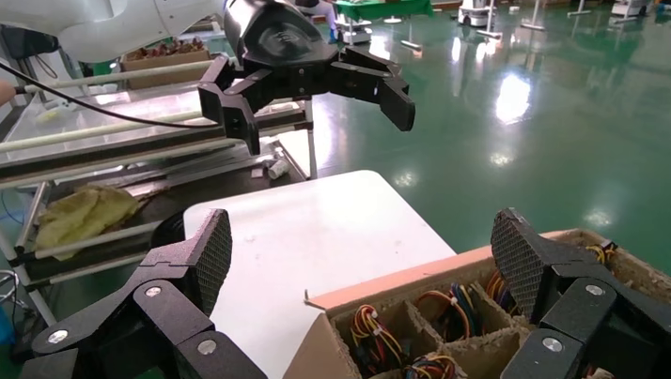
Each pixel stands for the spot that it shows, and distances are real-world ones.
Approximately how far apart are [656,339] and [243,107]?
0.221 metres

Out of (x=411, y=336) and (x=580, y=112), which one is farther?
(x=580, y=112)

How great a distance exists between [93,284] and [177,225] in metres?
0.870

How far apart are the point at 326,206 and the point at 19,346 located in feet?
4.724

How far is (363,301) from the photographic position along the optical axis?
18.05 inches

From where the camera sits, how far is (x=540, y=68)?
13.774 ft

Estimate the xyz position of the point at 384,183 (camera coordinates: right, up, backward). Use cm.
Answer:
(13.9, 1.7, -116.4)

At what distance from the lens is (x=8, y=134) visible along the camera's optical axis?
50.06 inches

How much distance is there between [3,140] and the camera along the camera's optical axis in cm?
123.4

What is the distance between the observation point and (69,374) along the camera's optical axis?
2.89 inches

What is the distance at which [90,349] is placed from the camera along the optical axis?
0.277 feet

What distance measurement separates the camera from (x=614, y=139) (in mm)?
2903

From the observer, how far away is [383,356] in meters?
0.392

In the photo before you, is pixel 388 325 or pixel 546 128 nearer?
pixel 388 325

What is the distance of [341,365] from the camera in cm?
38.1

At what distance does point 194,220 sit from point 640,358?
107.0cm

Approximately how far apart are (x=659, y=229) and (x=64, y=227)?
8.839ft

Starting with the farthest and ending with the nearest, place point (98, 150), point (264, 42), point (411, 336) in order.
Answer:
point (98, 150)
point (411, 336)
point (264, 42)

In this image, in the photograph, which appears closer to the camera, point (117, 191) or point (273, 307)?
point (273, 307)

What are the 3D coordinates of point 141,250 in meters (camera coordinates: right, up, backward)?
(-0.673, -0.214, -1.407)

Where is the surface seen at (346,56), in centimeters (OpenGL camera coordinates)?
(0.9, 10.7, -33.3)

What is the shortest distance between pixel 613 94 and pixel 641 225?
1947mm

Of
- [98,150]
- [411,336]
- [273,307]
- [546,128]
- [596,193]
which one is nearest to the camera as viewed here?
[411,336]
